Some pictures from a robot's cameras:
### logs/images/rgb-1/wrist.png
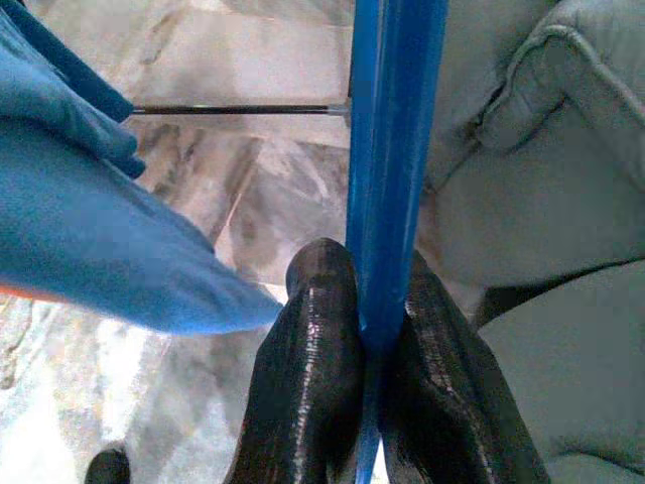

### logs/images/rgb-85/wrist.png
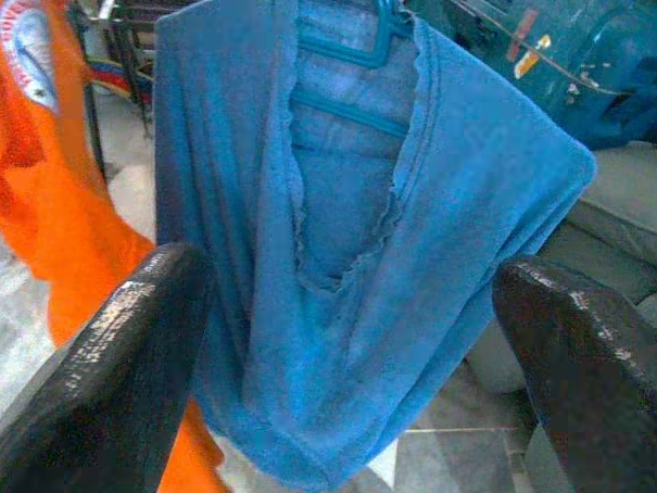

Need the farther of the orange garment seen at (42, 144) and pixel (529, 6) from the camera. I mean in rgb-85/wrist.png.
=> Pixel (529, 6).
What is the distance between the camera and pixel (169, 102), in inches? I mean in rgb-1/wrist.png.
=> About 34 inches.
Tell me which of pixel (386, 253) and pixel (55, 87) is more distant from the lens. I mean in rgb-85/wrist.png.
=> Pixel (386, 253).
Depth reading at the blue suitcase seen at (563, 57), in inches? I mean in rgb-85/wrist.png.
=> About 24 inches.
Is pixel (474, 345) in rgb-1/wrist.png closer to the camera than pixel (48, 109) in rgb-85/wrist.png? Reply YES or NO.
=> YES.
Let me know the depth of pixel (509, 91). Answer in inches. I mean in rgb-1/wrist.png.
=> About 14 inches.
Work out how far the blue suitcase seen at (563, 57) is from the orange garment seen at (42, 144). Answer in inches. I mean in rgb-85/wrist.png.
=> About 25 inches.
